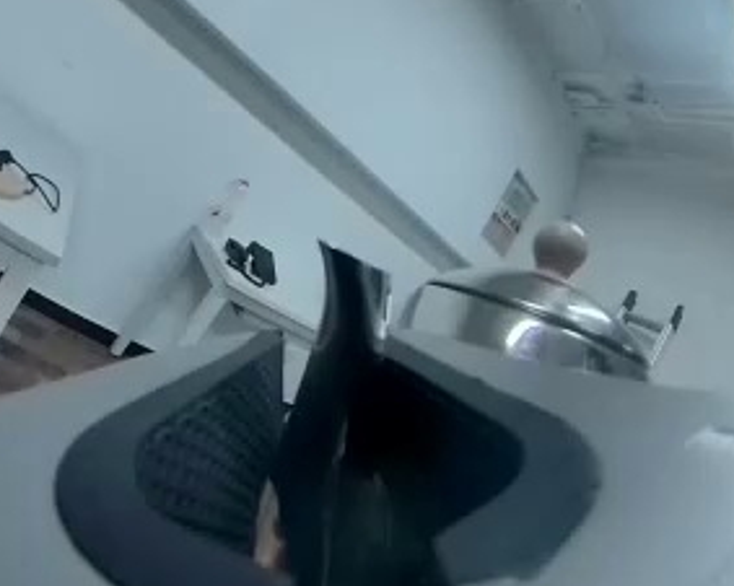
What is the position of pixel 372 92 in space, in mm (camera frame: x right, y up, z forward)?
(38, 942, 1688)

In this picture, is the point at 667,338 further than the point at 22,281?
Yes

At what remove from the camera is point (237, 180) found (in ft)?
5.49

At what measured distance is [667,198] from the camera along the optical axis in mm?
2668

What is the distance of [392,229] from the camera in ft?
7.59

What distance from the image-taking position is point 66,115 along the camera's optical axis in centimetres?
115.7

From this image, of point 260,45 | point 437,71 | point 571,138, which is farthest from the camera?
point 571,138

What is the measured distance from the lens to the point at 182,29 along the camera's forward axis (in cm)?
123.1

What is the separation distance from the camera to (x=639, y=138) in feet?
8.93

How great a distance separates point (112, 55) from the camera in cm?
114.1

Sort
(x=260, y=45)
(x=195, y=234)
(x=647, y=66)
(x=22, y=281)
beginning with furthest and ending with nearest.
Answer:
(x=647, y=66), (x=195, y=234), (x=260, y=45), (x=22, y=281)

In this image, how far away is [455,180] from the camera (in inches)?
88.61

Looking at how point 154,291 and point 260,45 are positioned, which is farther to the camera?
point 154,291

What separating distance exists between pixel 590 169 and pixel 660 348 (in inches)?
63.26

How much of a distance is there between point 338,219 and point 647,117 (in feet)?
7.96

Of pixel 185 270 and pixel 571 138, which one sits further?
pixel 571 138

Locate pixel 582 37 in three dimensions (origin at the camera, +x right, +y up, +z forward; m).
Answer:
(1.493, 1.559, 2.049)

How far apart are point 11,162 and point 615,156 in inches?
152.38

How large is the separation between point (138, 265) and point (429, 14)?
191.5 centimetres

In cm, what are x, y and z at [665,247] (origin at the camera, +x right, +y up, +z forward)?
(220.1, 18.5, 260.6)

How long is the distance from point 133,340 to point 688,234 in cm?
357.1

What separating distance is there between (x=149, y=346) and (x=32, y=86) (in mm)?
1274

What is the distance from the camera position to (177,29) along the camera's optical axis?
1.22m
